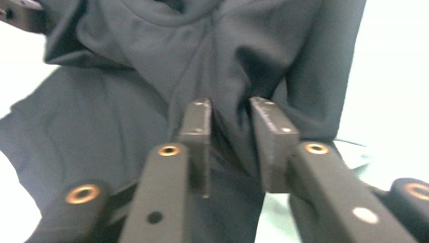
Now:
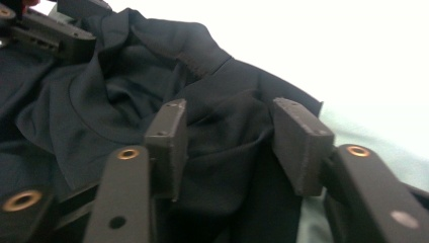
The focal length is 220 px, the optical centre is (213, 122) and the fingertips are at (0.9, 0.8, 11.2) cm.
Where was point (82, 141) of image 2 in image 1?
[138, 30]
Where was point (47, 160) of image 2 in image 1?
[98, 71]
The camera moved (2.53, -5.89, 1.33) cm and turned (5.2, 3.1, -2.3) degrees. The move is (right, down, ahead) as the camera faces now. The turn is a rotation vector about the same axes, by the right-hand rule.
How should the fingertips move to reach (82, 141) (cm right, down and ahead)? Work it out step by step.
In image 1: (138, 30)
Lens distortion: small
With the camera's turn undone = (138, 30) rotated by (-5.2, -3.1, 2.3) degrees = (131, 48)
Shift in y = 48 - 141 = -93 px
Pixels from centre = 48 - 122 = -74 px
Depth = (focal length * move down - pixels from centre * move ahead) / shift = (220 * (-5.89) - (-74) * 1.33) / (-93) = (-1295.8 - (-98.42)) / (-93) = -1197.38 / (-93) = 12.9 cm
Right of the camera = (x - centre x) * depth / focal length = (82 - 213) * 12.9 / 220 = -7.7 cm
Down from the camera = (y - centre y) * depth / focal length = (141 - 122) * 12.9 / 220 = 1.1 cm
Offset = (right, down, depth) - fingertips = (-7.7, 1.1, 12.9) - (0.9, 0.8, 11.2) = (-8.6, 0.3, 1.7) cm
Is that point where the fingertips would close? no
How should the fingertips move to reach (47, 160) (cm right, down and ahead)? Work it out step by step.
In image 1: (98, 71)
Lens distortion: small
With the camera's turn undone = (98, 71) rotated by (-5.2, -3.1, 2.3) degrees = (86, 86)
Shift in y = 86 - 160 = -74 px
Pixels from centre = 86 - 122 = -36 px
Depth = (focal length * move down - pixels from centre * move ahead) / shift = (220 * (-5.89) - (-36) * 1.33) / (-74) = (-1295.8 - (-47.88)) / (-74) = -1247.92 / (-74) = 16.9 cm
Right of the camera ~ -12.9 cm
Down from the camera ~ 3.0 cm
Offset = (right, down, depth) - fingertips = (-12.9, 3.0, 16.9) - (0.9, 0.8, 11.2) = (-13.8, 2.2, 5.7) cm
Is that point where the fingertips would close? no
